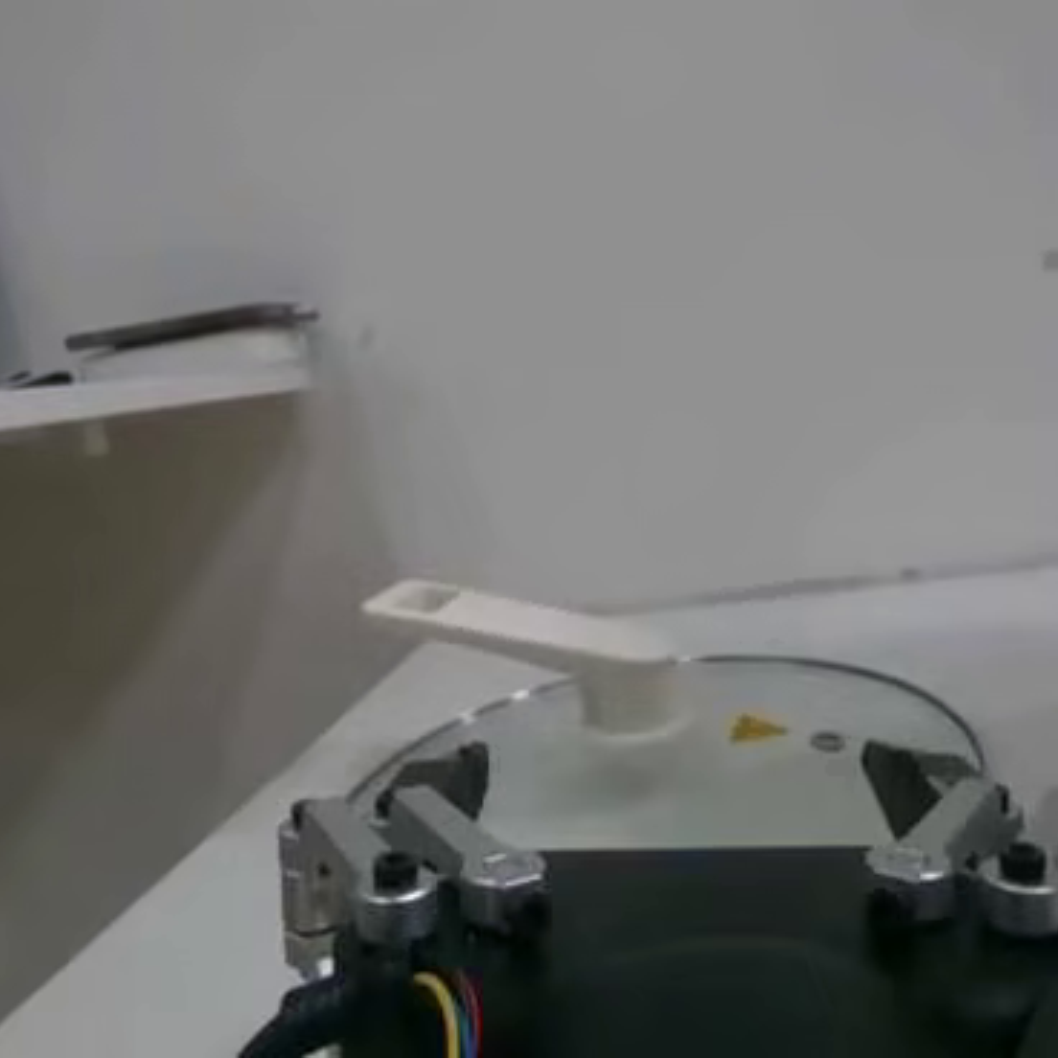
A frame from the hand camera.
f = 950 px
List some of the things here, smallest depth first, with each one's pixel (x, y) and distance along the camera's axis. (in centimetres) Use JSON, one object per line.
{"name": "glass pot lid", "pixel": [757, 748], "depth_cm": 39.0}
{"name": "dark flat device", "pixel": [254, 314], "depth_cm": 61.6}

